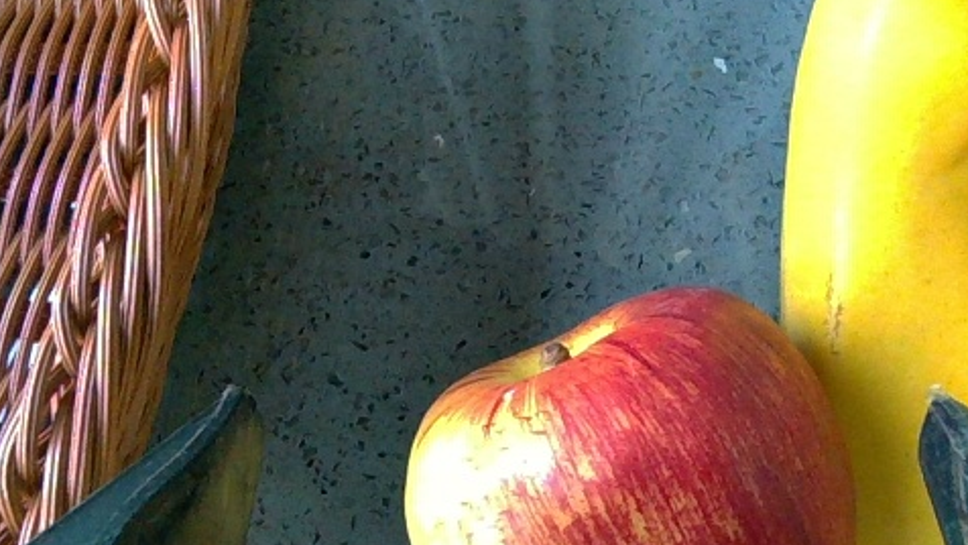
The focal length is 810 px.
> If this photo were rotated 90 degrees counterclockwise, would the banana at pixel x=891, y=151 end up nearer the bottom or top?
top
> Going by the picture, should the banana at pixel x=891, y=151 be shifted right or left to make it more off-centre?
right
